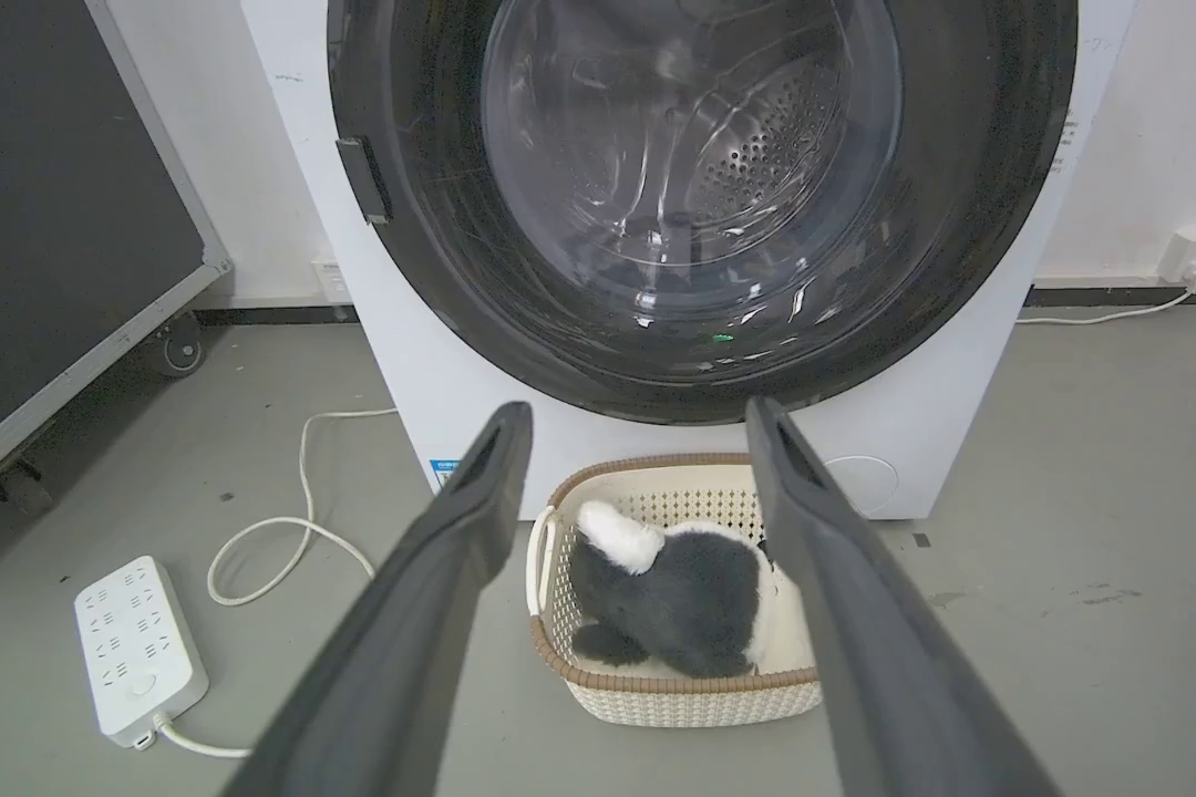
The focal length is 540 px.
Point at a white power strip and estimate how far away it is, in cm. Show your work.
Position in the image: (147, 676)
Edges: (87, 673), (190, 634)
Apparent size = sqrt((190 - 87)**2 + (673 - 634)**2) = 110 px
True size ~ 11.0 cm
Distance from the camera = focal length * true size / apparent size = 540 * 11.0 / 110 = 54.0 cm
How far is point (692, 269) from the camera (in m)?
0.494
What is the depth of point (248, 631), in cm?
61.3
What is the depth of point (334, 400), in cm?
94.5
